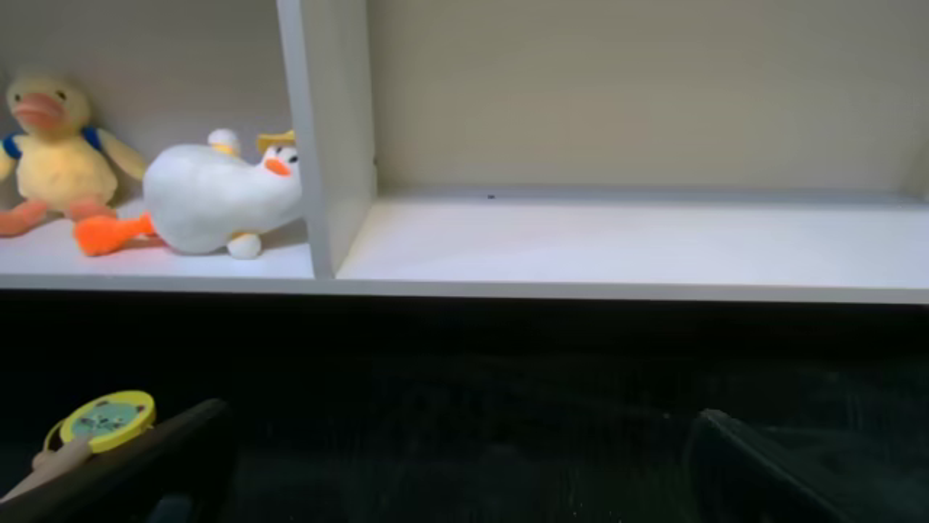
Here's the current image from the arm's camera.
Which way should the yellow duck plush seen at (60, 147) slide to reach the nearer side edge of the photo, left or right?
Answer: left
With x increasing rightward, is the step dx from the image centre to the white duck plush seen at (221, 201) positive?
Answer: no
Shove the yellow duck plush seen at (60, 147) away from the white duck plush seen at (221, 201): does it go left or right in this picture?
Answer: left
